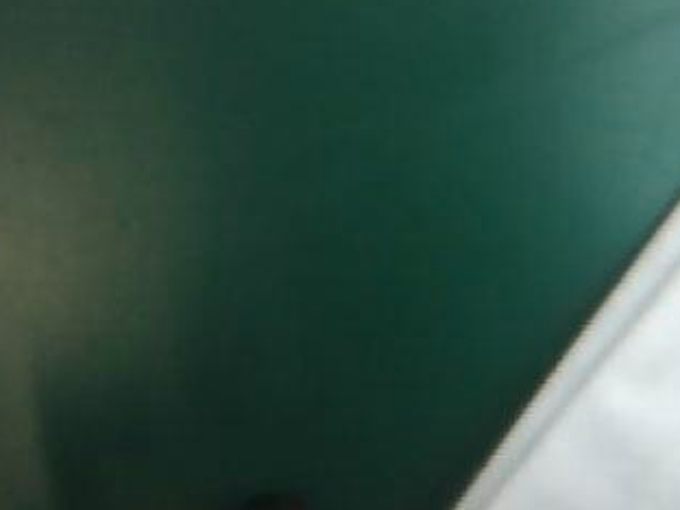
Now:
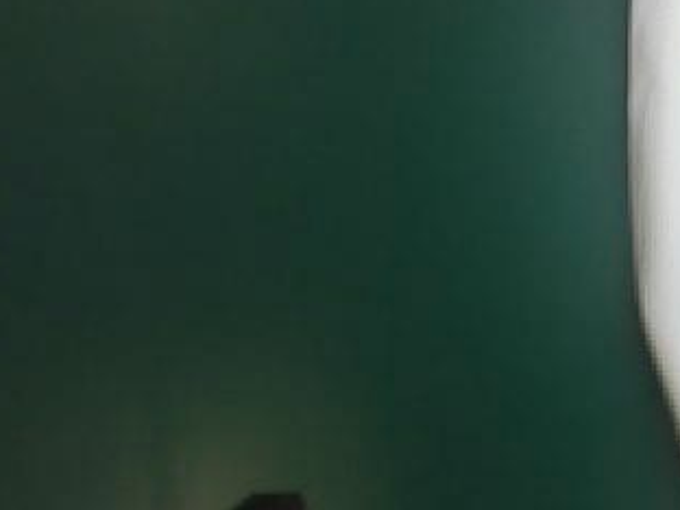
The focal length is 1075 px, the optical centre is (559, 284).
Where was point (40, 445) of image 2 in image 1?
out of view
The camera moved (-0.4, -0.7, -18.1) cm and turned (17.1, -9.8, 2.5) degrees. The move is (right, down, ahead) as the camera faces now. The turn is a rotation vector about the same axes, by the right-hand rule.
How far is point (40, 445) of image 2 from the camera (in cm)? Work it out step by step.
Same point in image 1: out of view, so can't triangulate
Estimated depth ≈ 30.0 cm
